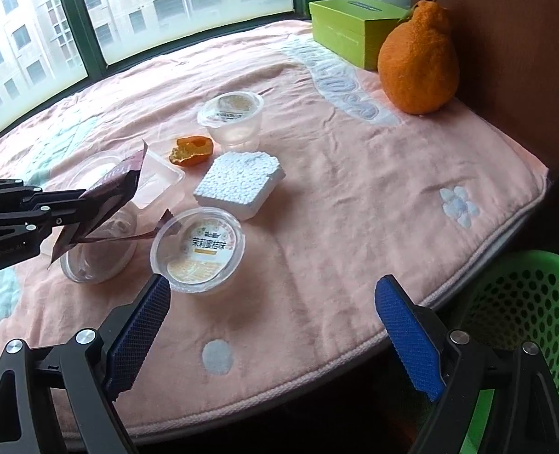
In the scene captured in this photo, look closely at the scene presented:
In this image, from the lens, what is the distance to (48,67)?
1.510 feet

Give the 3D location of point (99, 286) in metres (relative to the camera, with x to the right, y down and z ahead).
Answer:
(-0.156, 0.056, 0.209)

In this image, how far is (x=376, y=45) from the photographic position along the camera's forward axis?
1.156ft

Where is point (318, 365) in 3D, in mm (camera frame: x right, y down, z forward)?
(25, 87, 163)

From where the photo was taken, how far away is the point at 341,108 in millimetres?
328

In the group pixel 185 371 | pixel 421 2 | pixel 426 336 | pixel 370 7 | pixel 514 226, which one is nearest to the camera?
pixel 426 336

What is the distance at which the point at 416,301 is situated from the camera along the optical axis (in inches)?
7.02

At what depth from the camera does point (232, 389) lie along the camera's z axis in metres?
0.16

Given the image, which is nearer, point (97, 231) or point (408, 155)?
point (97, 231)

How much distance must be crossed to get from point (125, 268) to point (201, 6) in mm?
696

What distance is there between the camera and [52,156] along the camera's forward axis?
35.8cm

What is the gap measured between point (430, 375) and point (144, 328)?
9.2 cm

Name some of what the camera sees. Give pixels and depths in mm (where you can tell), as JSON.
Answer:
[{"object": "sealed jelly cup", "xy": [198, 251], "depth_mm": 202}, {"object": "white foam block", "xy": [240, 182], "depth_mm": 226}, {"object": "green box", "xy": [355, 26], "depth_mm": 345}, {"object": "green mesh basket", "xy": [546, 331]}, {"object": "large orange citrus fruit", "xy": [417, 65], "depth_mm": 249}, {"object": "empty clear plastic cup", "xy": [95, 258]}]

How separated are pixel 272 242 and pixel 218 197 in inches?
2.17

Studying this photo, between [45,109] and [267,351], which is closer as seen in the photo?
[267,351]

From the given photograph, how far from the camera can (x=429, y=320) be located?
8.2 centimetres

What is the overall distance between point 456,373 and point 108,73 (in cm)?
80.7

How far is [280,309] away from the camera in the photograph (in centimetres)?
18.8
